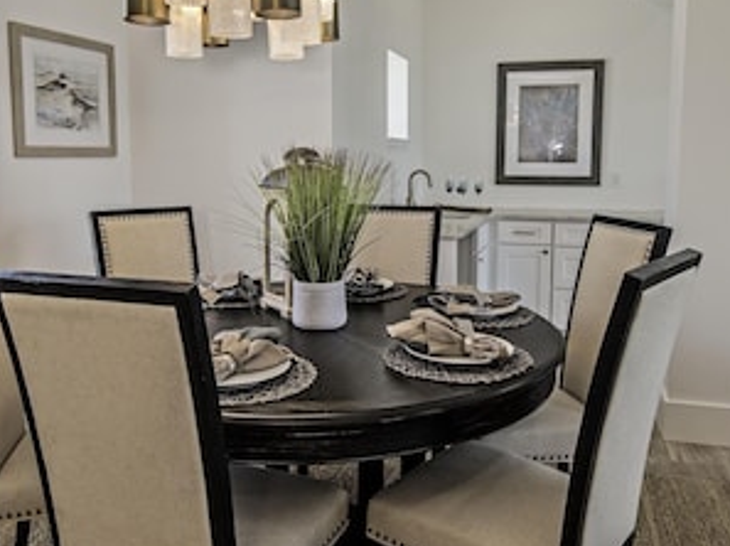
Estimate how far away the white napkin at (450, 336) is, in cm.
164.6
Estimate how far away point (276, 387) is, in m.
1.426
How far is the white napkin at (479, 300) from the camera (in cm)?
216.0
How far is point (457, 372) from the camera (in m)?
1.551
